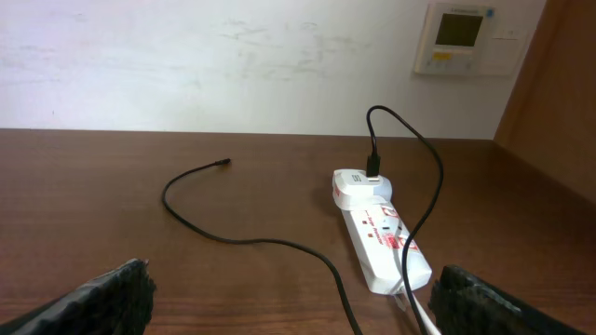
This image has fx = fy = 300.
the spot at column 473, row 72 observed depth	602 millimetres
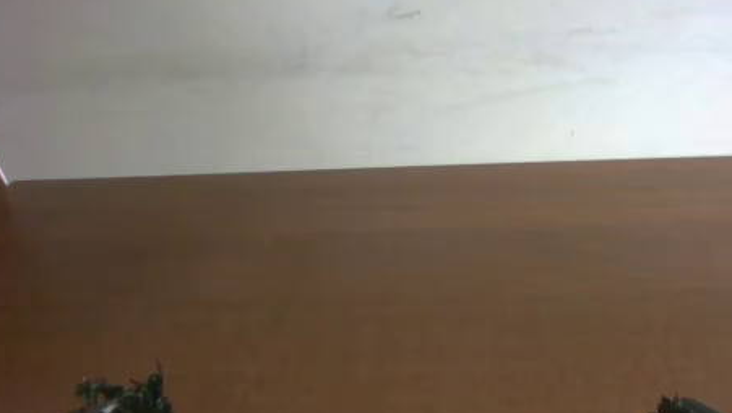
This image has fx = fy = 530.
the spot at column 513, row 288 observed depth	400 millimetres
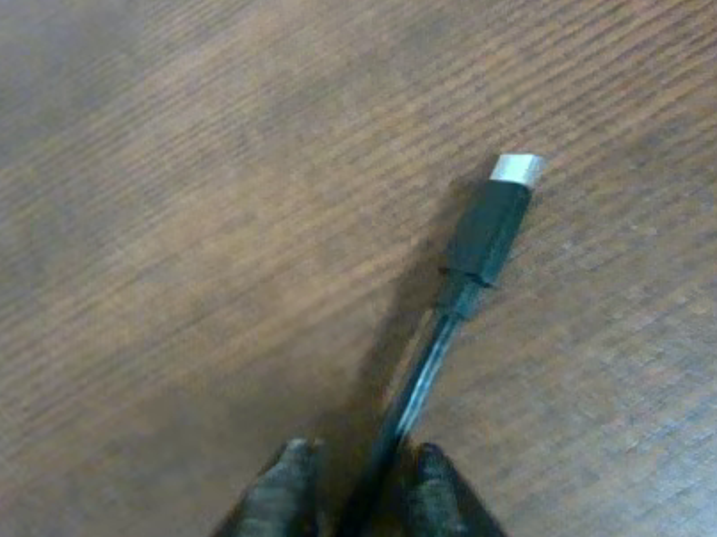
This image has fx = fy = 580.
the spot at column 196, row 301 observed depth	114 millimetres
